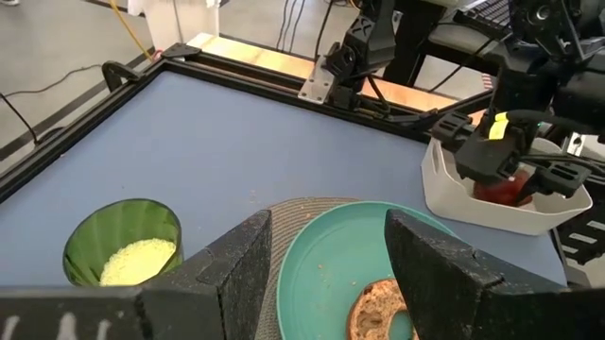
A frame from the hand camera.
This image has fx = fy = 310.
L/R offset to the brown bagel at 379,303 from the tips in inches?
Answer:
right by 2.7 in
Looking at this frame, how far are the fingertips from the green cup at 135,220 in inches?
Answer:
approx. 10.0 in
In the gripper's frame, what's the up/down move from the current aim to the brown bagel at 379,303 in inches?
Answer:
down by 7.3 in
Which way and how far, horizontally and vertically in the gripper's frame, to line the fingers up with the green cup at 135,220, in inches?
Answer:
left by 6.8 in, down by 3.4 in
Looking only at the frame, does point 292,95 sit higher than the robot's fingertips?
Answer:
yes
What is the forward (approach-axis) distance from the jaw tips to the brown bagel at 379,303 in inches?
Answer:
approx. 6.4 in
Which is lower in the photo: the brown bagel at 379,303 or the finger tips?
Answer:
the brown bagel at 379,303
